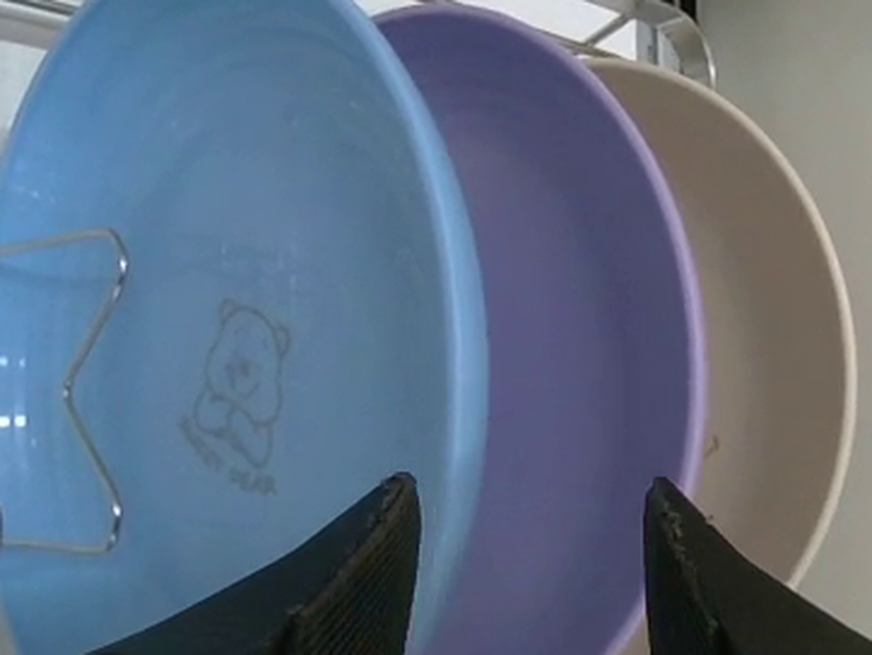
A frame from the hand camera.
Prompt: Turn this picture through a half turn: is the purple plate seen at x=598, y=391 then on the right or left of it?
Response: left

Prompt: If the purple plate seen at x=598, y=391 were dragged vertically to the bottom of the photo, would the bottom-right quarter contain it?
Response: yes

